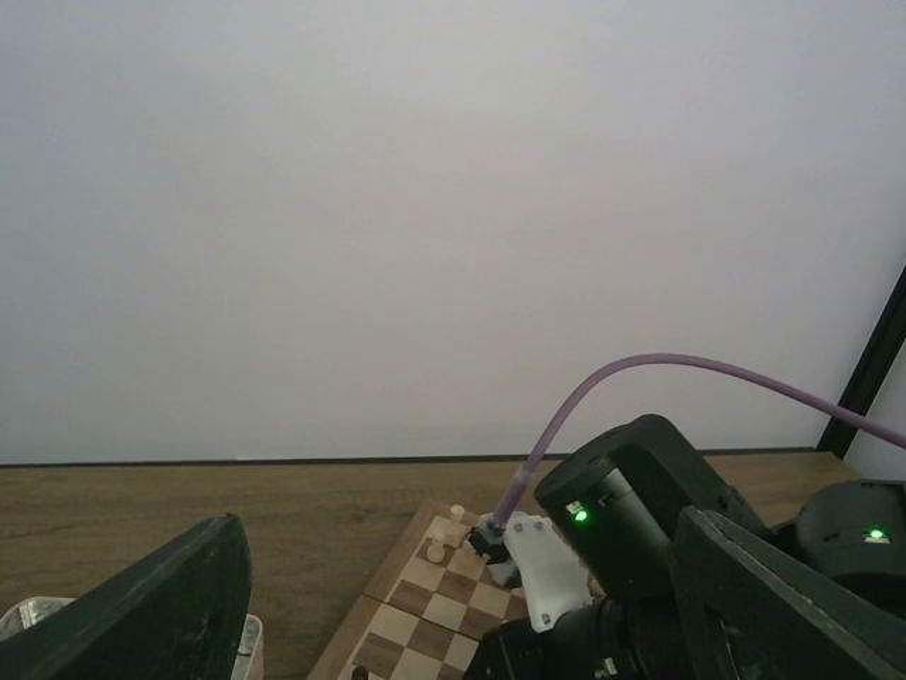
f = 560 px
How far must the fingertips go to be at the board located at (416, 624)?
Answer: 39.5 centimetres
